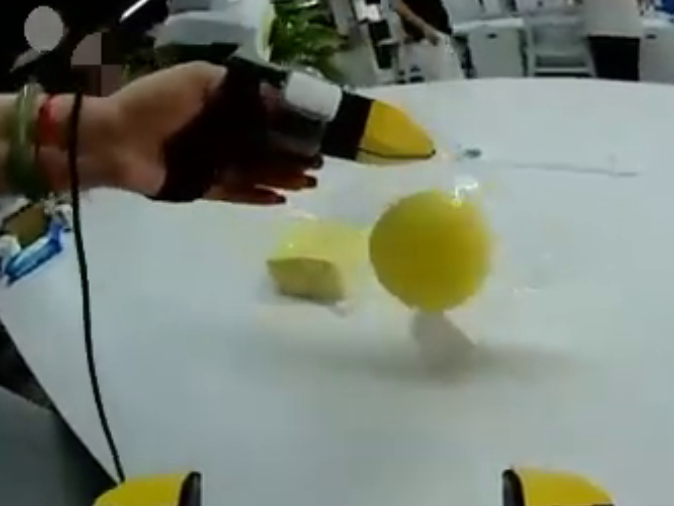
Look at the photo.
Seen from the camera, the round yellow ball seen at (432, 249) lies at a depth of 256 mm.
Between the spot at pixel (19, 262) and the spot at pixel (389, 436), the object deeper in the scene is the spot at pixel (19, 262).
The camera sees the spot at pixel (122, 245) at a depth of 738 mm.
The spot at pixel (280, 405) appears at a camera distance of 309 mm.
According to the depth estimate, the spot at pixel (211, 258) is 565 mm from the camera.
